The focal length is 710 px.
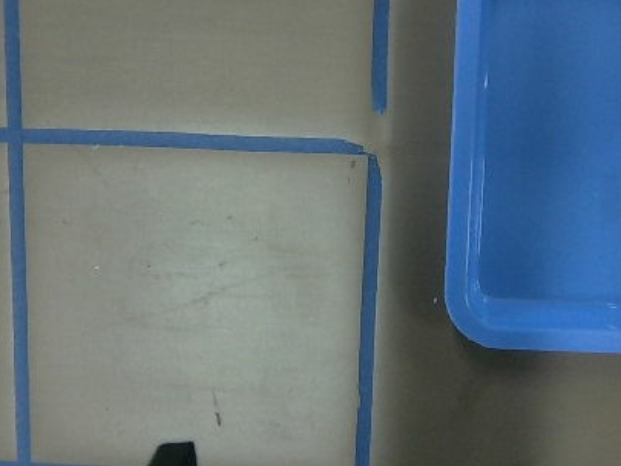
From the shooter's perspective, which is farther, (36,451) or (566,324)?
(36,451)

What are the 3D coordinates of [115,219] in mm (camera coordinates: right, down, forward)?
(-131, -9, 492)

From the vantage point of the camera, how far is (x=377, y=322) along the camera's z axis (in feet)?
1.60

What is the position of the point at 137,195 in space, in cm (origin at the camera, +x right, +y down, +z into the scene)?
(-11.6, -2.6, 48.7)

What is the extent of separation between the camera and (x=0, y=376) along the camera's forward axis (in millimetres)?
522

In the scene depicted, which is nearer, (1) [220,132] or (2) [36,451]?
(1) [220,132]

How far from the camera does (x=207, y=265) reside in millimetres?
492

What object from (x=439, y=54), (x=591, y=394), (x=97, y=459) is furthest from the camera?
(x=97, y=459)

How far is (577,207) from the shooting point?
0.46 metres

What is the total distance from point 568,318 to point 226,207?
0.783 ft

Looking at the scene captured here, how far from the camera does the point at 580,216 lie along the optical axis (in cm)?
46.1

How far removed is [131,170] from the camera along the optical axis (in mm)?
484

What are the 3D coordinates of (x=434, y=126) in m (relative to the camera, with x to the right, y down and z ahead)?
(0.081, -0.070, 0.459)

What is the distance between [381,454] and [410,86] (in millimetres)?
257

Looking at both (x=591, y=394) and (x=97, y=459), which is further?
(x=97, y=459)

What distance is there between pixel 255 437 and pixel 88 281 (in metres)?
0.16

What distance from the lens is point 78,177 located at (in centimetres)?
48.8

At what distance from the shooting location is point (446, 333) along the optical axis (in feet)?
1.59

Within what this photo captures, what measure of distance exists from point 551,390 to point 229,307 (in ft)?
0.75

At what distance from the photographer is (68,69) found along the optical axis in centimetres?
47.5

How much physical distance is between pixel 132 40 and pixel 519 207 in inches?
10.88

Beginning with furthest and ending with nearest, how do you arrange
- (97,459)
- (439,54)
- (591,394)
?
(97,459) → (591,394) → (439,54)

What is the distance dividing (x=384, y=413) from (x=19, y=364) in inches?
10.13
